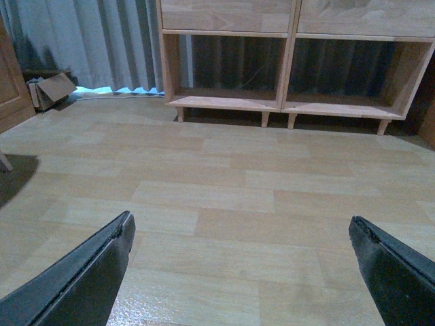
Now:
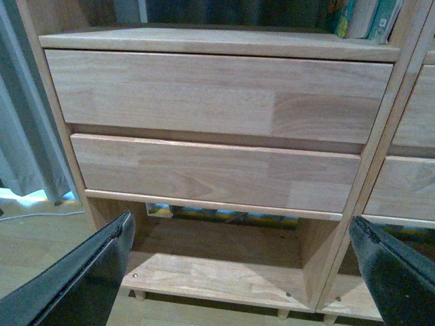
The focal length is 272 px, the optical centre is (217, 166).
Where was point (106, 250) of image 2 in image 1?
on the gripper
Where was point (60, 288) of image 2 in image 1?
on the gripper
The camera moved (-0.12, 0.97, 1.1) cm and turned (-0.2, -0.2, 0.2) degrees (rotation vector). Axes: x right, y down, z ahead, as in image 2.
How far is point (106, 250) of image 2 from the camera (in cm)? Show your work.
Same point in image 1: it moves with the camera, so can't triangulate
Depth by eye ≈ 7.9 cm
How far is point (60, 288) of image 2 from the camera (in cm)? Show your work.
Same point in image 1: it moves with the camera, so can't triangulate
Depth by eye ≈ 6.3 cm
